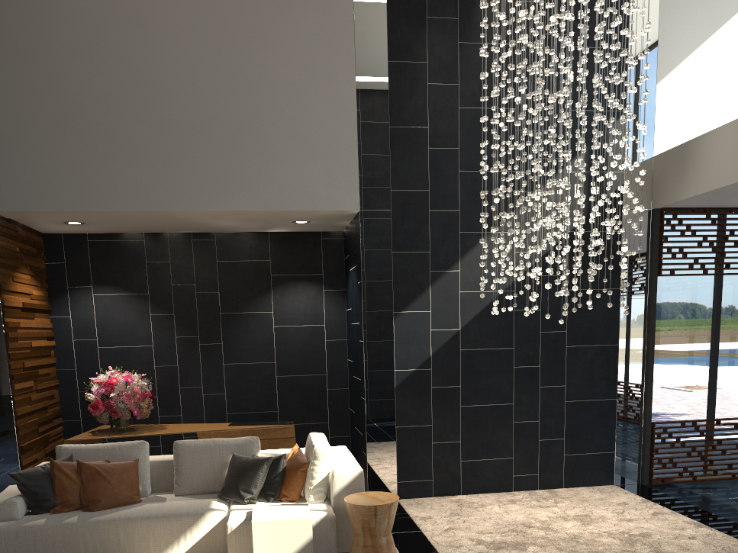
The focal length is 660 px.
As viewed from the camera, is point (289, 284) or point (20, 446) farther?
point (289, 284)

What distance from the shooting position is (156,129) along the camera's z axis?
623cm

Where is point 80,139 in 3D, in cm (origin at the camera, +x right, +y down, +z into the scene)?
(-249, -114, 612)

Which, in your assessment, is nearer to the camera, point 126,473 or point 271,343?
point 126,473

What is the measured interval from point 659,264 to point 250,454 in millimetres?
4452

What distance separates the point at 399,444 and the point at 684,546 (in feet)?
8.88

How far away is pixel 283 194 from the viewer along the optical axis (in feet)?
20.8

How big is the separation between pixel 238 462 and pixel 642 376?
14.0ft

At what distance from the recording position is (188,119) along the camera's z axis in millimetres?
6278

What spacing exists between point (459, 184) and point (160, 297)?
3.39 metres

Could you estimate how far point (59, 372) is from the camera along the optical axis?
7.12m

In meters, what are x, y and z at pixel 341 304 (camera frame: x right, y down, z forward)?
(-0.31, 0.32, 7.65)

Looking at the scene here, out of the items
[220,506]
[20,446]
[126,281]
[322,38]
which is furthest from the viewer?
[126,281]

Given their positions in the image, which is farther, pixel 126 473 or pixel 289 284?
pixel 289 284

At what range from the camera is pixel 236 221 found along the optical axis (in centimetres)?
687

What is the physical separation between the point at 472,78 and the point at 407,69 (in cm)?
62

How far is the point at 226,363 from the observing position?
7.40 metres

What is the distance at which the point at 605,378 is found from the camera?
6.71m

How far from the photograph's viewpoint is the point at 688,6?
7.10 metres

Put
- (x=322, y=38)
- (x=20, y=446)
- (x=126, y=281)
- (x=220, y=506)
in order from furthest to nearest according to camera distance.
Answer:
(x=126, y=281), (x=322, y=38), (x=20, y=446), (x=220, y=506)

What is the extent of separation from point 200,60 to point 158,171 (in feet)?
3.31

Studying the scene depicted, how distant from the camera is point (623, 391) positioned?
673 centimetres

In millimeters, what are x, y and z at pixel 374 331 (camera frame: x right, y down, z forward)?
(51, 522, 6376)
